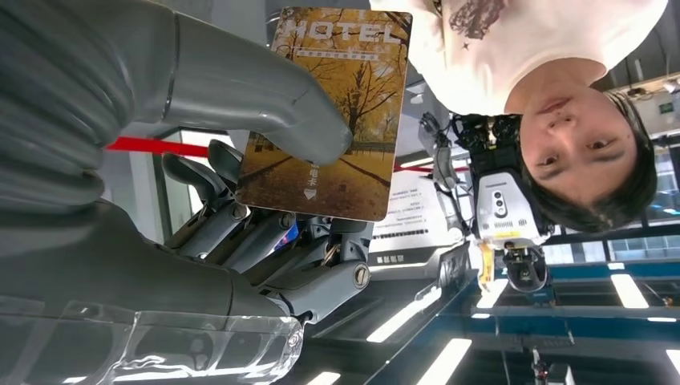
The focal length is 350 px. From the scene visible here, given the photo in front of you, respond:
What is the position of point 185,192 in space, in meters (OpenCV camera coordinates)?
(-1.542, -0.049, 3.470)

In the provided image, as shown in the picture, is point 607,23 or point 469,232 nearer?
point 607,23

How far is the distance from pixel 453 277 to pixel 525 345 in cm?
212.3

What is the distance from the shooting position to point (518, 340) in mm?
3573

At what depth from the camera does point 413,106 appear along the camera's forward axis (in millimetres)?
3860

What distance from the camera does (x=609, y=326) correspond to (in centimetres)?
328.4

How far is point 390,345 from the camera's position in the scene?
392.0 centimetres

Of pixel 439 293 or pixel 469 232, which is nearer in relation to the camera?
pixel 469 232

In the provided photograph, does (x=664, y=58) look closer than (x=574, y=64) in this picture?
No

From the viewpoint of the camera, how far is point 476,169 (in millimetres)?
1807

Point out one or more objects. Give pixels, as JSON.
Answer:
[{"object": "hotel key card", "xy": [372, 108]}]

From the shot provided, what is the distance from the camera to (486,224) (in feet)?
5.795

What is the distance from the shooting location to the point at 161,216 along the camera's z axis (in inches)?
144.23

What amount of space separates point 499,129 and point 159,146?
1518 mm

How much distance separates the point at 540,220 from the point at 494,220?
8.15 inches

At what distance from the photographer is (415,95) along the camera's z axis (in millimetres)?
3530

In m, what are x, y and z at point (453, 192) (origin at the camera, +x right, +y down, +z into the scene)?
(0.655, -0.023, 1.976)

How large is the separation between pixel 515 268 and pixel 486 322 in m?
2.593
